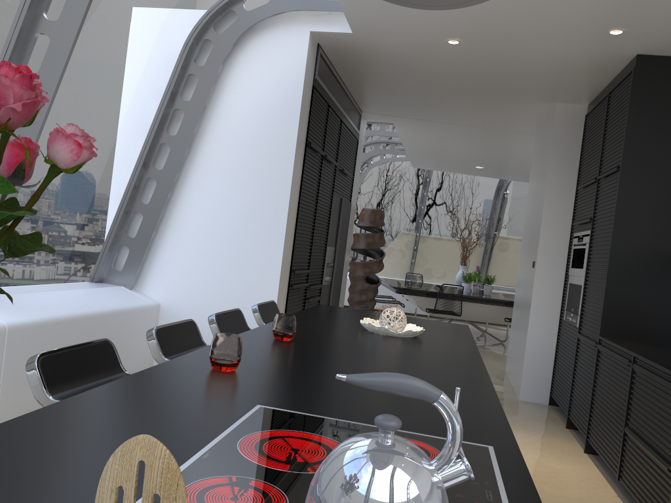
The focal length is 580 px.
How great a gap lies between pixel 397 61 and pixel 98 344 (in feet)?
12.6

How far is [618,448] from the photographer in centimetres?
352

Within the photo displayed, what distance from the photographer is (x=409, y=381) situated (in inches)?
34.2

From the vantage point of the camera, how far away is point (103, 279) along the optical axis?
4.74 m

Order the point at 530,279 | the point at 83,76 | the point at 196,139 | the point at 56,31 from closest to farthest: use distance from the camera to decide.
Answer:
the point at 56,31, the point at 83,76, the point at 196,139, the point at 530,279

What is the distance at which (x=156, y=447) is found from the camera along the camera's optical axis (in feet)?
1.00

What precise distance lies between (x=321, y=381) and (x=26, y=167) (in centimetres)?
121

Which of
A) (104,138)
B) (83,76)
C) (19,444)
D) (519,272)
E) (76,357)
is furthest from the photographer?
(519,272)

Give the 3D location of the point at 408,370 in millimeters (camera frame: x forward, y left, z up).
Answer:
(2084, -262, -426)

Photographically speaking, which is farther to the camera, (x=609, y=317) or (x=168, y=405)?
(x=609, y=317)

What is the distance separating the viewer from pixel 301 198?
4816mm

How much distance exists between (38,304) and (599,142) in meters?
4.47

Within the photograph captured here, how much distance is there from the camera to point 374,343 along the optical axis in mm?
2593

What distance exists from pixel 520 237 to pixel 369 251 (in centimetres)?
562

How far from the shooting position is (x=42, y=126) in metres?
3.09

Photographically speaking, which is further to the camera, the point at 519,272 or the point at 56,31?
the point at 519,272

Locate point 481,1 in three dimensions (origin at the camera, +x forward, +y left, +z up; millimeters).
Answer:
(1500, -378, 645)

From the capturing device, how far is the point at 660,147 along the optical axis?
4130 mm

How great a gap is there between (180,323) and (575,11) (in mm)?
3027

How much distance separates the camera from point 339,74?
5.58 metres

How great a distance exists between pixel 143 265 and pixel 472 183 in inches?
344

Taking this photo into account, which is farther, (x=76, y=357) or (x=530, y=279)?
(x=530, y=279)

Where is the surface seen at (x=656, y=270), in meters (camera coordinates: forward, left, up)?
(4.12, -2.28, -0.14)
